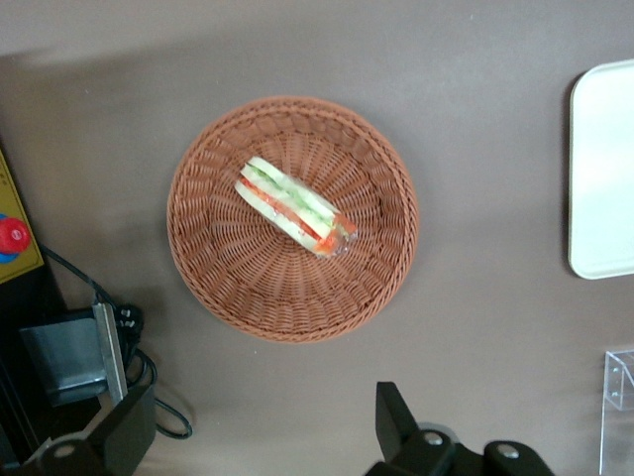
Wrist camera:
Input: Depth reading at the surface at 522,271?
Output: approx. 51.8 centimeters
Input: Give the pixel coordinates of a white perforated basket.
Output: no white perforated basket in this image
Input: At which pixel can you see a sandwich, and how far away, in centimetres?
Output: 292,207, 40.4 centimeters
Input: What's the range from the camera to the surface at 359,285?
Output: approx. 50.0 centimeters
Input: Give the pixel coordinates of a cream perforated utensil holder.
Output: cream perforated utensil holder not visible
